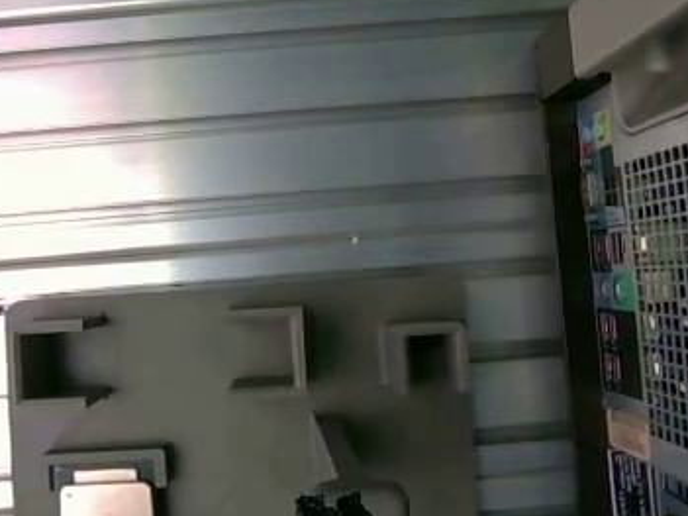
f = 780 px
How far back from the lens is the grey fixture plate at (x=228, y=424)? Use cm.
approx. 36.1 cm

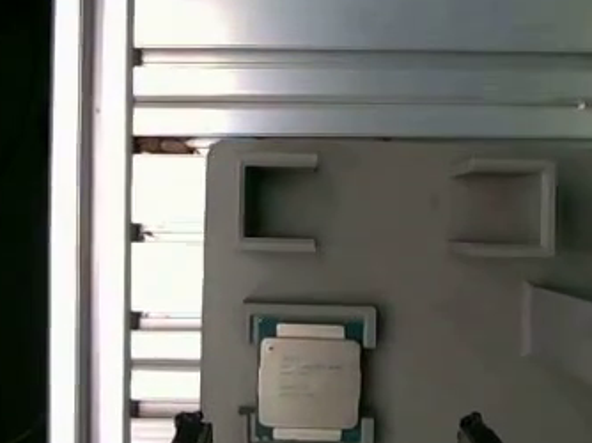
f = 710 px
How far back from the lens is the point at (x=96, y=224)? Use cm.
approx. 31.8 cm

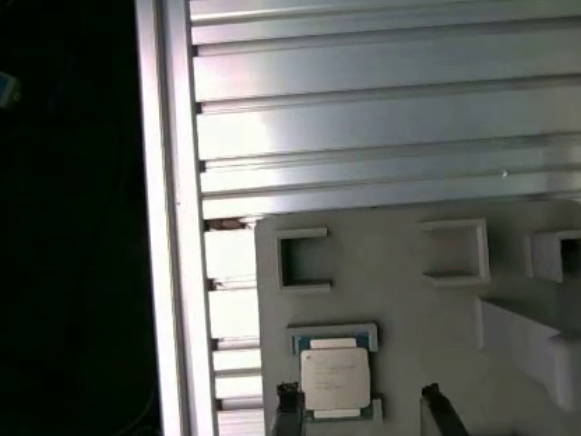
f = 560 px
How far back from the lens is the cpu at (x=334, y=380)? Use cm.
approx. 34.7 cm

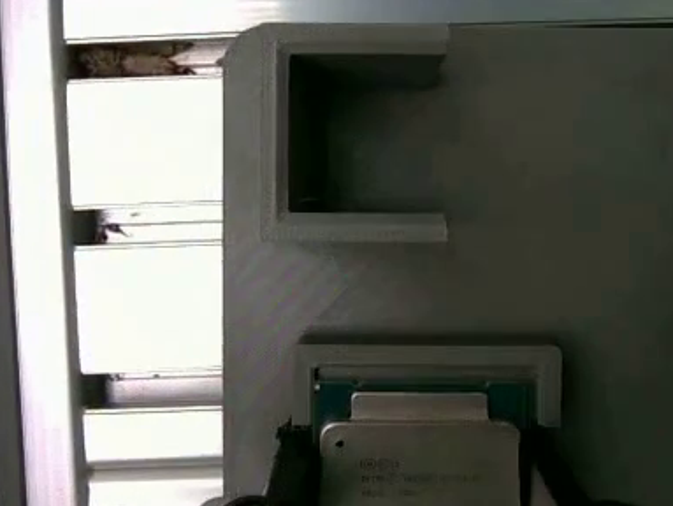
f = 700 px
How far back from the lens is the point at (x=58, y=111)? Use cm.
approx. 16.9 cm

